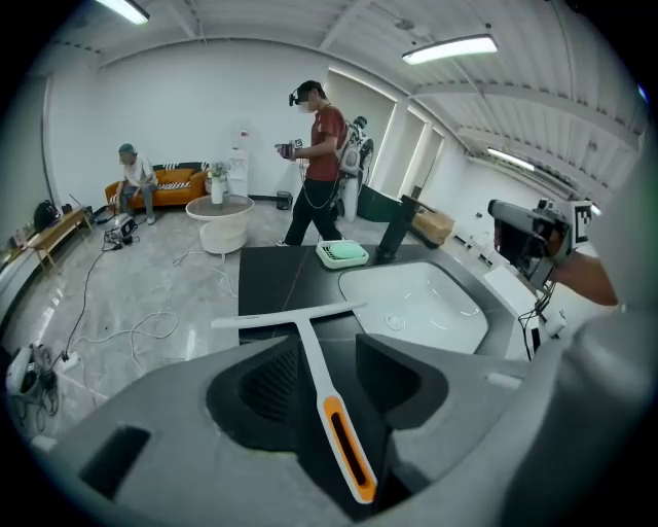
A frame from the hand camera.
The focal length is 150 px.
Where along the depth axis is the red shirt at pixel (x=322, y=164), counting from the camera? Measure in m. About 1.05 metres.
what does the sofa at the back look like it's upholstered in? Orange leather or similar
Distance from camera: which is greater, the surface at (x=211, y=222) or the surface at (x=272, y=175)? The more distant is the surface at (x=272, y=175).
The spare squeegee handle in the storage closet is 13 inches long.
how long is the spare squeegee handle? The spare squeegee handle is 13 inches long.
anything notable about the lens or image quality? Strong fisheye distortion, dark corners
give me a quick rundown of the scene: A gripper is at a dark countertop with a white sink, with a white and orange squeegee in front of it. Behind that, someone in a red top and a headset is standing with handheld gear, and another person sits on an orange sofa. Cables run across the shiny floor of a white-walled room.
